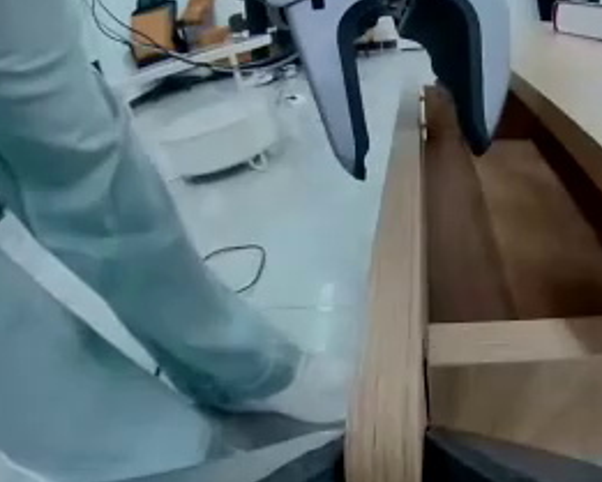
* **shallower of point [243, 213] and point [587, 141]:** point [587, 141]
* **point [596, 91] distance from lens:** 0.16m
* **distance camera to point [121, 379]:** 0.39m
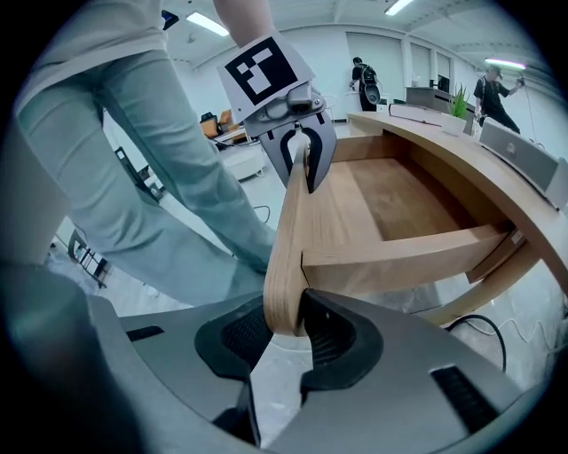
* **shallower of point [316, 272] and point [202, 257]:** point [316, 272]
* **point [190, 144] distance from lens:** 0.22m
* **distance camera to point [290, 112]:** 0.13m
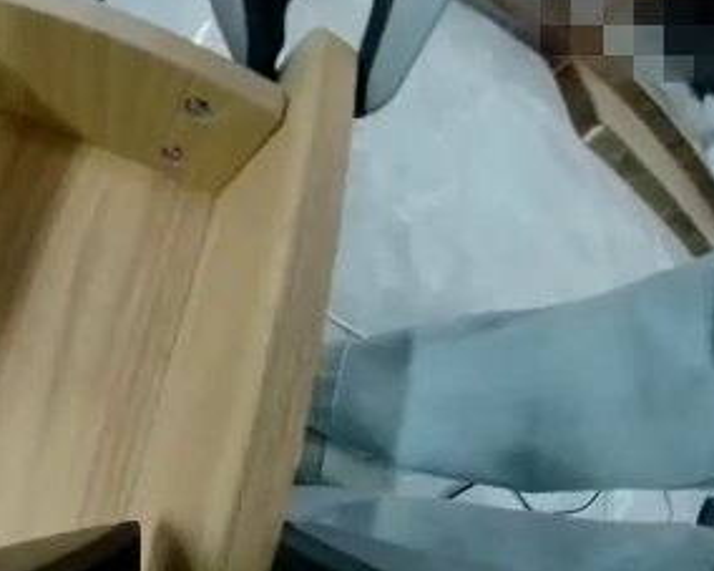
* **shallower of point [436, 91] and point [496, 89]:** point [436, 91]
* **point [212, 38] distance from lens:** 0.64m
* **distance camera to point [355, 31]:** 0.85m
